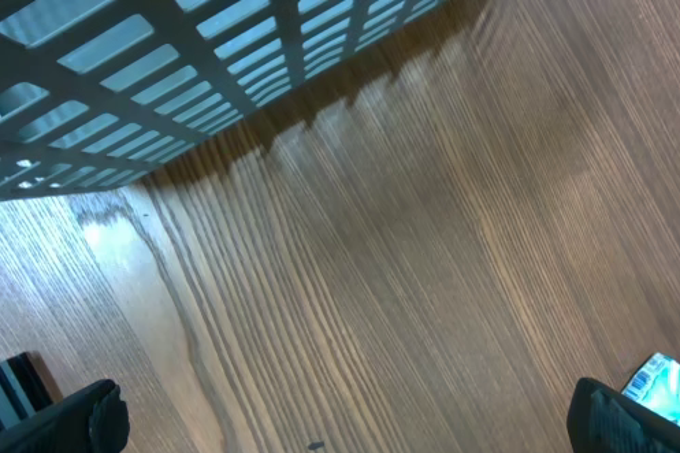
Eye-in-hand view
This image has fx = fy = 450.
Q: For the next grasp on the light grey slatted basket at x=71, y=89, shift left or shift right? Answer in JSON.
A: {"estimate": "left"}
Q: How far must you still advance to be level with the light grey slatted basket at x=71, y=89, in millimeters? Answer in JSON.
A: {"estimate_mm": 74}
